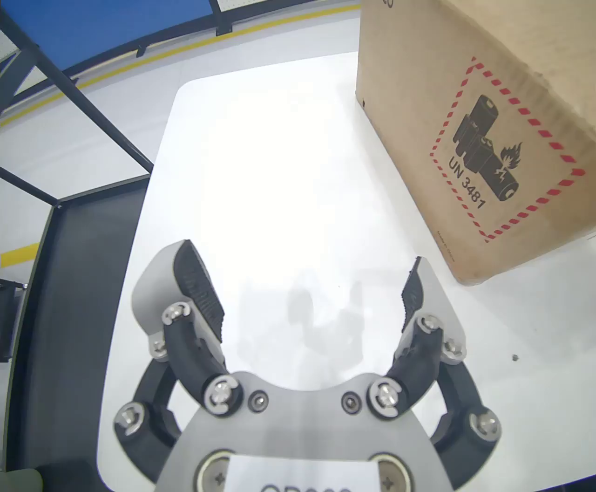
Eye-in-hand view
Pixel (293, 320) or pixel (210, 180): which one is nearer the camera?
pixel (293, 320)

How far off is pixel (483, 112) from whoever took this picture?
5.1 inches

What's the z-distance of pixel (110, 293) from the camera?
19.5 inches

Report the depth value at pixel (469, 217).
6.9 inches

